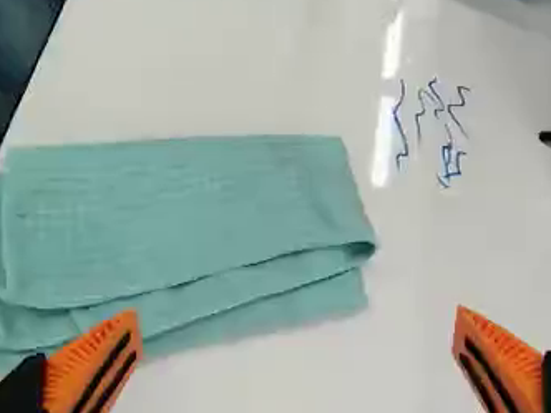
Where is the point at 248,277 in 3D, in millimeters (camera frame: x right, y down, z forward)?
(-17, 46, 251)

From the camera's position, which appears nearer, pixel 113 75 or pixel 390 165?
pixel 113 75

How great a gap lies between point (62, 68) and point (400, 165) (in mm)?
273

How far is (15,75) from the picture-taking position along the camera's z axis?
0.543 metres

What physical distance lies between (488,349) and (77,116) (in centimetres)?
28.7

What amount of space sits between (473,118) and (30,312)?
39.2 centimetres

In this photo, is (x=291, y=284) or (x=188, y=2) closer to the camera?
(x=291, y=284)

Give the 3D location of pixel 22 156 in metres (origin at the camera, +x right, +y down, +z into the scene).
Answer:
(-0.157, -0.030, 0.254)

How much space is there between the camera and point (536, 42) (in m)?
0.448

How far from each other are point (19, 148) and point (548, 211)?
43.5cm

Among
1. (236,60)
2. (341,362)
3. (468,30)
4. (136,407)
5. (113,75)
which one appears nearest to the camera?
(136,407)

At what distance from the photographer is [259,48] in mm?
347

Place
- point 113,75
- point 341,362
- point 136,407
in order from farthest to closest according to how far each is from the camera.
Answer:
point 113,75
point 341,362
point 136,407

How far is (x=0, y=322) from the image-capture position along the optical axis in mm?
209

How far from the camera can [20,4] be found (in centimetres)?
50.7

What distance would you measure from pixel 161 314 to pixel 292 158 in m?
0.144

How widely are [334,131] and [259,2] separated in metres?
0.138

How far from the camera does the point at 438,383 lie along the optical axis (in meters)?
0.281

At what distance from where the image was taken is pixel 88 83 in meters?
0.298

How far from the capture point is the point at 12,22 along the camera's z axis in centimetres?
51.2

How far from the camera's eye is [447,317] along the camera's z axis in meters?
0.301

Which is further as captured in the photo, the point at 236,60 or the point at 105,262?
the point at 236,60

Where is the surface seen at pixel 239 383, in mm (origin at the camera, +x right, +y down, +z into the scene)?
(-23, 114, 249)
